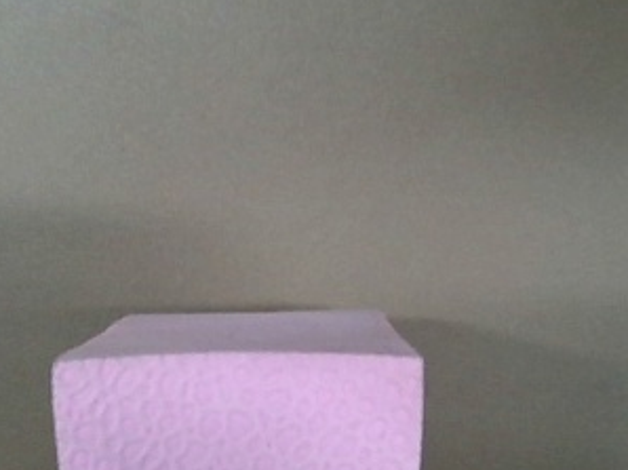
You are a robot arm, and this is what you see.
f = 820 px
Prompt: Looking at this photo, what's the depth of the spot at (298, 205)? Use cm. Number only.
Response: 21.6

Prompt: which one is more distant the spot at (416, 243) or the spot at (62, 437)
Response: spot at (416, 243)

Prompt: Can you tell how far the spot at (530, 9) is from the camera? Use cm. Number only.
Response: 21.1

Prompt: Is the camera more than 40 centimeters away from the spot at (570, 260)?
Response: No.

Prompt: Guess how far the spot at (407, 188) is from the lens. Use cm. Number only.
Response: 21.6

